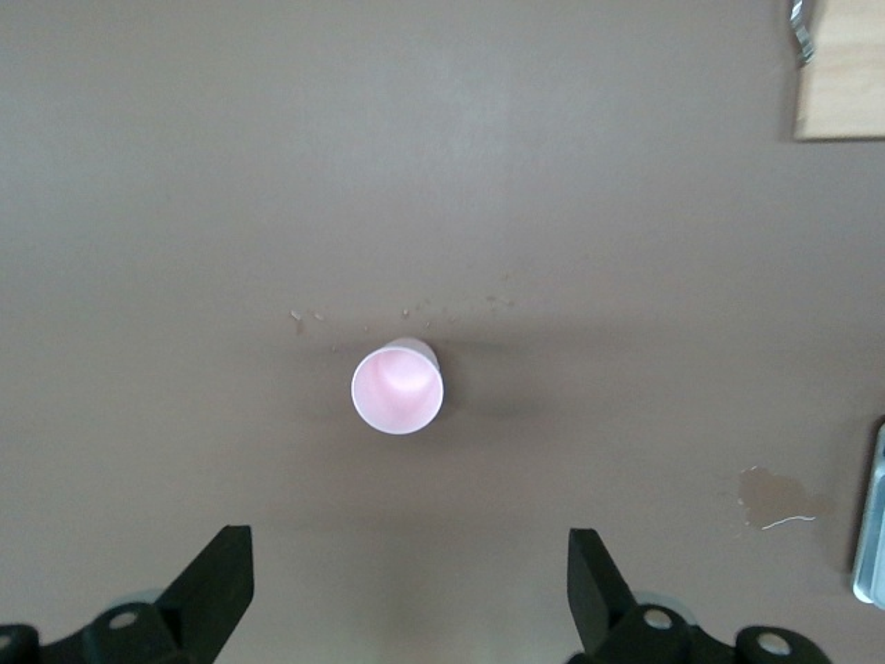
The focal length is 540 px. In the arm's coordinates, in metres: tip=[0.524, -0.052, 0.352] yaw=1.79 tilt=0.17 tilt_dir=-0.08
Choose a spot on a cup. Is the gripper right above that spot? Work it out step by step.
Cup: pixel (397, 381)
Going straight down, the gripper lands at: (454, 310)
Error right in the image ≈ -0.054 m
Error up in the image ≈ -0.064 m
Image right, in the arm's axes = (cos(yaw), sin(yaw)) = (cos(1.79), sin(1.79)) = (-0.217, 0.976)
Image up, in the arm's axes = (-sin(yaw), cos(yaw)) = (-0.976, -0.217)
Move = error right * image right + error up * image up = -0.054 * (-0.217, 0.976) + (-0.064) * (-0.976, -0.217) = (0.074, -0.039) m
New position = tip + move = (0.524, -0.052) + (0.074, -0.039) = (0.598, -0.091) m
Length of the move = sqrt(0.074^2 + (-0.039)^2) = 0.084 m
Lined up (within 0.02 m)? 0.084 >= 0.02, so no
